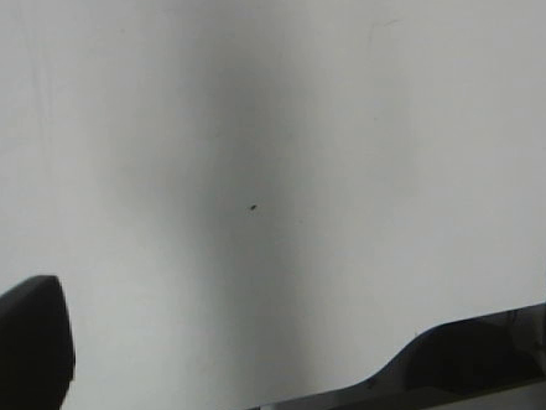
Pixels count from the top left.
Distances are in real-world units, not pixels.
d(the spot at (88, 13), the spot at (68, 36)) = 0.015 m
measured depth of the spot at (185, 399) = 0.352 m
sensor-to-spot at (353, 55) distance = 0.334 m
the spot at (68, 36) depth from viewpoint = 0.312 m
